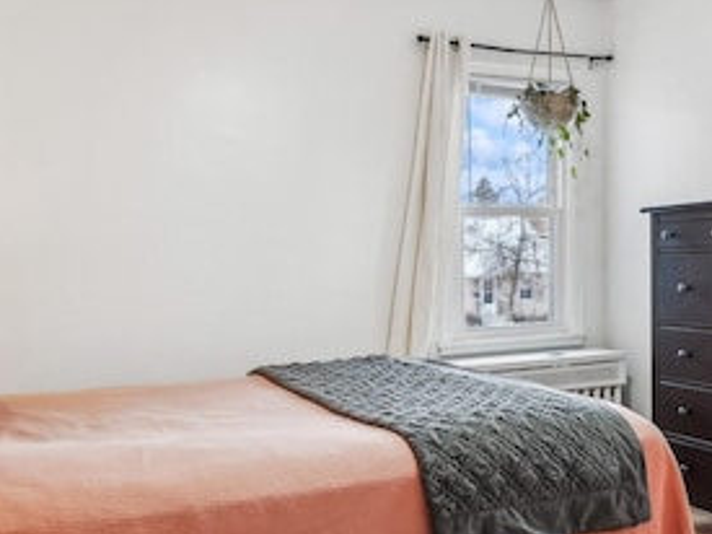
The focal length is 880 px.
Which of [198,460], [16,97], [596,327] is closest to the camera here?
[198,460]

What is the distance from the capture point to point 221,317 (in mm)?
4183

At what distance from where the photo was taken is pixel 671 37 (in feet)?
14.2

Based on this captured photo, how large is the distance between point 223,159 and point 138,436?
6.59ft

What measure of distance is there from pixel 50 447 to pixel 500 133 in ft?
10.1

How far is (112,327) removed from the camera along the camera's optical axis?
4.05 metres

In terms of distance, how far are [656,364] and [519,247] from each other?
51.6 inches

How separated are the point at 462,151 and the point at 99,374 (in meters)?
1.99

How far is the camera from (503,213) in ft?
15.3

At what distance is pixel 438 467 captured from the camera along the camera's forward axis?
2024 mm

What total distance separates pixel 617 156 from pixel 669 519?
289 cm

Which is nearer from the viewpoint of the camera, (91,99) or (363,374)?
(363,374)

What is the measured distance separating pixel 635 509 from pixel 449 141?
2601 mm

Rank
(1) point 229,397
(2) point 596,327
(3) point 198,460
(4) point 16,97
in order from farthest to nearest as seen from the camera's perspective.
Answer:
(2) point 596,327
(4) point 16,97
(1) point 229,397
(3) point 198,460

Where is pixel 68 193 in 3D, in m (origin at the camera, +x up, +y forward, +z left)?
(0.31, 4.03, 1.17)

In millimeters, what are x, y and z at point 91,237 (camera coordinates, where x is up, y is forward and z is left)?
(124, 4047, 1082)

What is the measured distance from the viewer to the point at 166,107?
414 centimetres

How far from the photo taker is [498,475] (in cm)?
206

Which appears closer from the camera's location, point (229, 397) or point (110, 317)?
point (229, 397)

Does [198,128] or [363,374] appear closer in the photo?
[363,374]

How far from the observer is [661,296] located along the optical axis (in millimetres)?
3586

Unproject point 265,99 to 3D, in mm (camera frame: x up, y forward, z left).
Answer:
(772, 4266, 394)

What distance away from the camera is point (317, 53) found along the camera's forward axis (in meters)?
4.33
